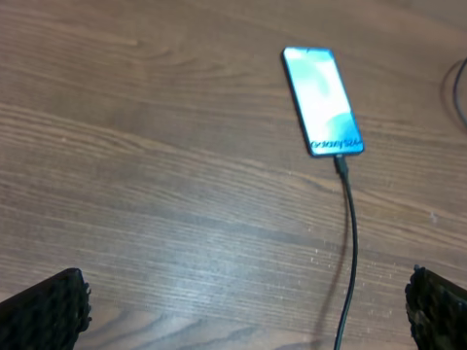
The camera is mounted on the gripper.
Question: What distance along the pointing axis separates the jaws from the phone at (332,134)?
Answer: 0.293 m

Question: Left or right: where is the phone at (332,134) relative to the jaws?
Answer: right

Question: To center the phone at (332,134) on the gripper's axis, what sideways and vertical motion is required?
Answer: right: 0.112 m, down: 0.051 m

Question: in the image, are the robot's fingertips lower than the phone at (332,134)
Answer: yes

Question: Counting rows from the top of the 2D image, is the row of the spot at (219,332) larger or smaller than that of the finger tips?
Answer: larger

